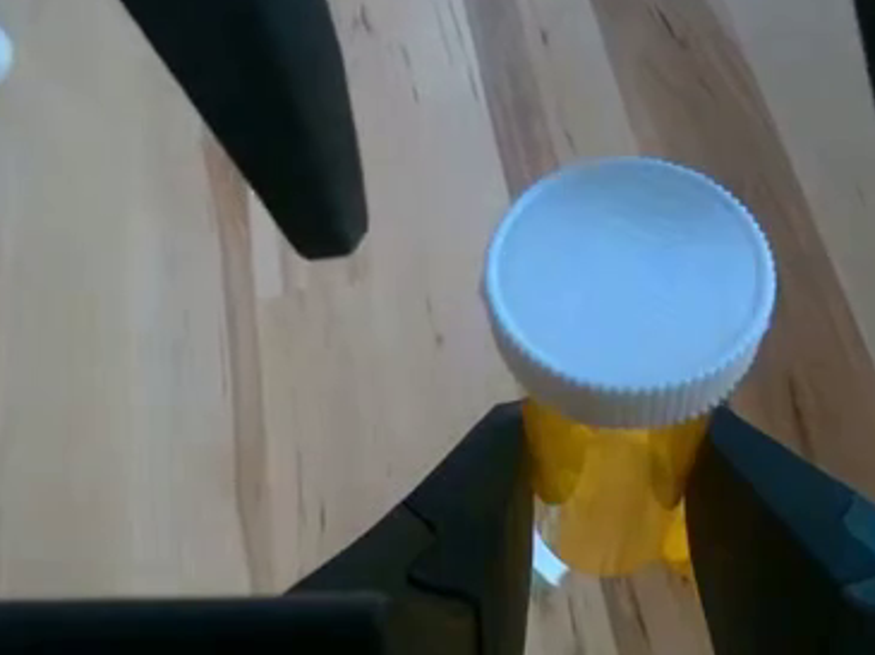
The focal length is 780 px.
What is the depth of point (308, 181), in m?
0.083
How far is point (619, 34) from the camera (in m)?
0.266
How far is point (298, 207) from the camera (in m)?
0.085
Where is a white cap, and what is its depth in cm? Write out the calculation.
Pixel: (631, 277)
Endpoints: (485, 292), (775, 292)
Size in the image = 775 - 485 = 290 px
Actual size ~ 2.5 cm
Depth = focal length * actual size / size in the image = 780 * 2.5 / 290 = 6.7 cm
